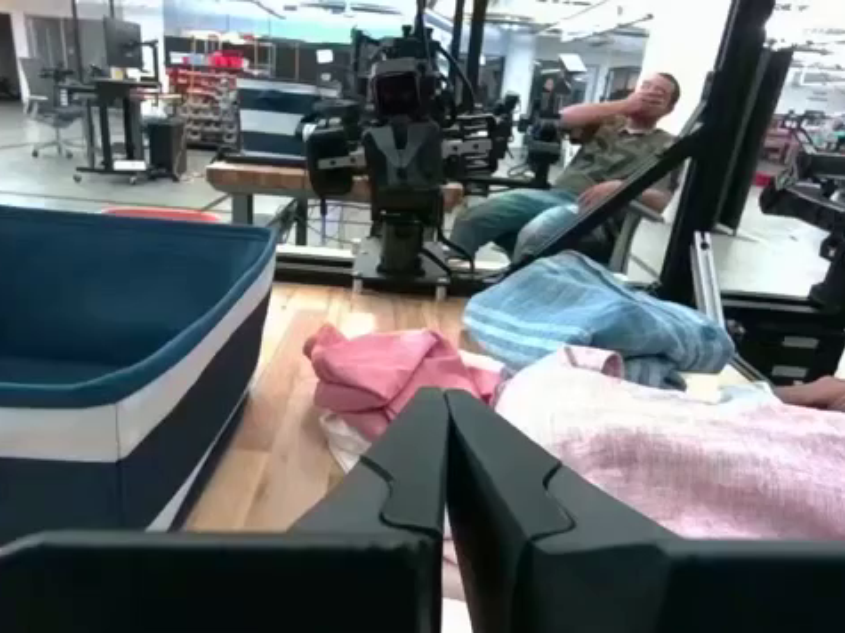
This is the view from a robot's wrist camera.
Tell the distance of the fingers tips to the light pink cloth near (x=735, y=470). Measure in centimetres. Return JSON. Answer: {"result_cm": 25.3}
